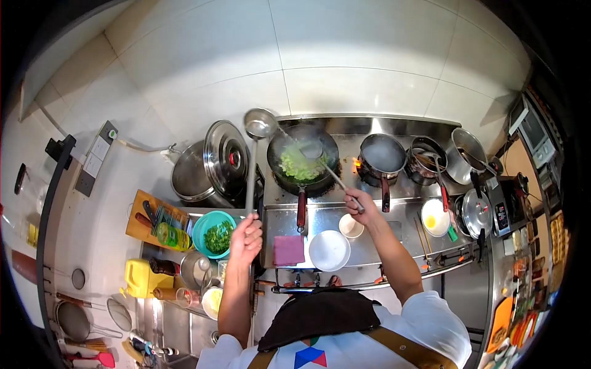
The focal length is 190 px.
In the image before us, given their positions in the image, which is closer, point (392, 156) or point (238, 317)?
point (238, 317)

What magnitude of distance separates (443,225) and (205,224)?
1.162 m

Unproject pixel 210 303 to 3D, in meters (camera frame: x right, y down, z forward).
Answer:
(-0.349, 0.530, 0.680)

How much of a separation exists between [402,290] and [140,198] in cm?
105.3

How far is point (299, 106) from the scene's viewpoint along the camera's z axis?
902mm

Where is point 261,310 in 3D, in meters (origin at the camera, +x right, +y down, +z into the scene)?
(-0.234, 1.115, 1.421)

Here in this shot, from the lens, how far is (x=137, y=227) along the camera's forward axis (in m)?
0.640

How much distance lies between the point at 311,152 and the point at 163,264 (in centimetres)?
86.0

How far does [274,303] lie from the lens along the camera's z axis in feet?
4.610

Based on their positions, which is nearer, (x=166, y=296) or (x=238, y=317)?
(x=238, y=317)

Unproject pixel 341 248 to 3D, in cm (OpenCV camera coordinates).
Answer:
(24.4, 28.1, 80.3)

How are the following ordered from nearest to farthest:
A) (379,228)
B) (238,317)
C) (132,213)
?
(238,317) < (379,228) < (132,213)

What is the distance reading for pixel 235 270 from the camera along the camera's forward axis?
1.399 ft

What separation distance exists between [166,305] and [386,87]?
1.617m

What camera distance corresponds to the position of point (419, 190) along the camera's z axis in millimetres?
852

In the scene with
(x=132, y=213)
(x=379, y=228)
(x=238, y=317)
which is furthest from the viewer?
(x=132, y=213)

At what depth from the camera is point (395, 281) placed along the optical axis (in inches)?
15.30

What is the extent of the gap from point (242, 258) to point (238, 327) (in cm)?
19.6

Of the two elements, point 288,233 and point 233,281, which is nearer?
point 233,281

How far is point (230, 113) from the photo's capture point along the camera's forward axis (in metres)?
0.967

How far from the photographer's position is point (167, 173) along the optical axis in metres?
1.028

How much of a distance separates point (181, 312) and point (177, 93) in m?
1.354

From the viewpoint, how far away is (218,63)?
0.728m
